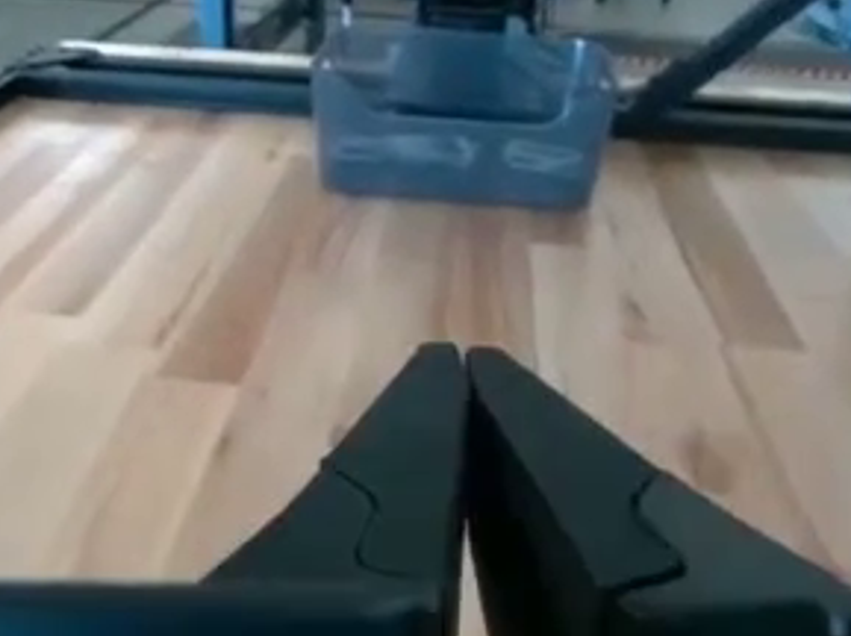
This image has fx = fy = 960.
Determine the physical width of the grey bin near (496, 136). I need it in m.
Around 0.186m

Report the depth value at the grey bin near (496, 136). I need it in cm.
Around 60.6cm

